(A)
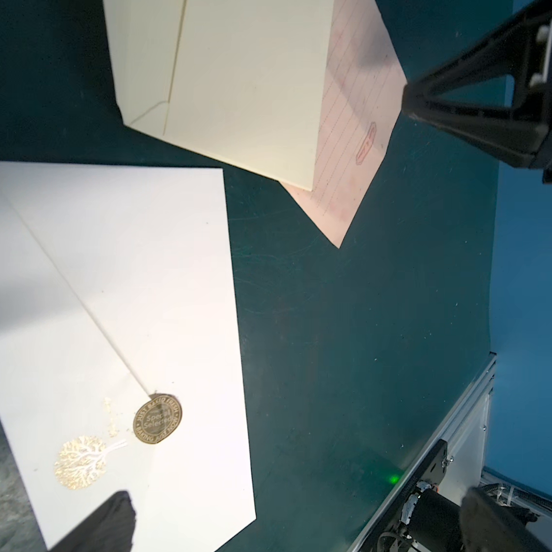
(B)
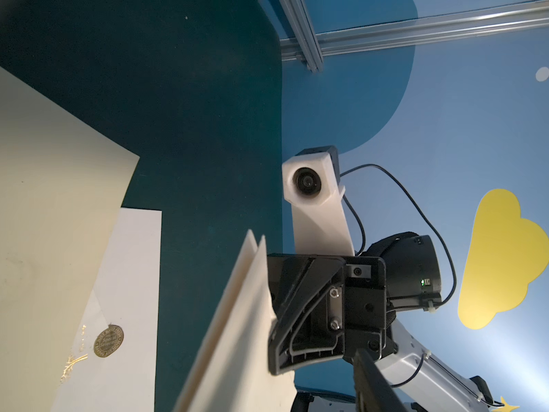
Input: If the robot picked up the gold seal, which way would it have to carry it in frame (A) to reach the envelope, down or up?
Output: up
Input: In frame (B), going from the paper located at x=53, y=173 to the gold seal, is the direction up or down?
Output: down
